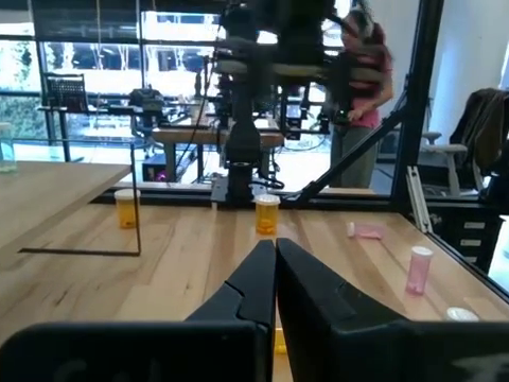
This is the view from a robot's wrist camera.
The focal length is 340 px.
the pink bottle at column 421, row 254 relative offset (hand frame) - 22.3 cm to the right / 17.0 cm down / 29.7 cm forward
